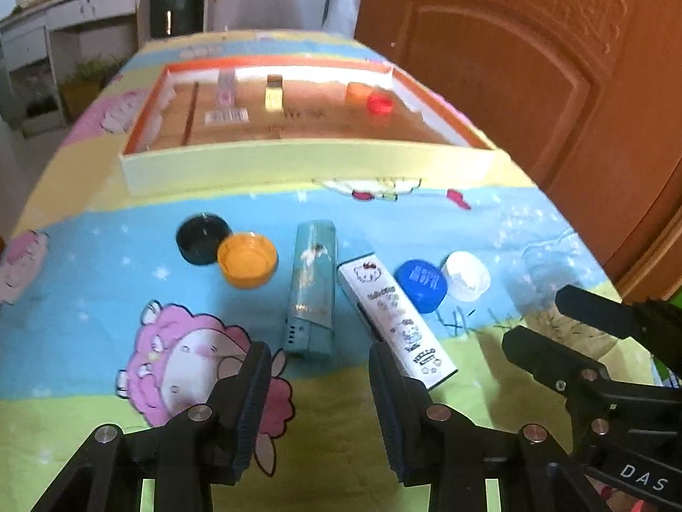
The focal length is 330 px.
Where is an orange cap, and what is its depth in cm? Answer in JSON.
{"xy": [247, 259], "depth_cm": 16.5}
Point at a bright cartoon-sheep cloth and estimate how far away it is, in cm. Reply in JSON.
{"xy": [98, 325], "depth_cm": 13.5}
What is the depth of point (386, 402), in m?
0.090
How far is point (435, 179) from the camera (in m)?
0.258
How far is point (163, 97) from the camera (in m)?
0.286
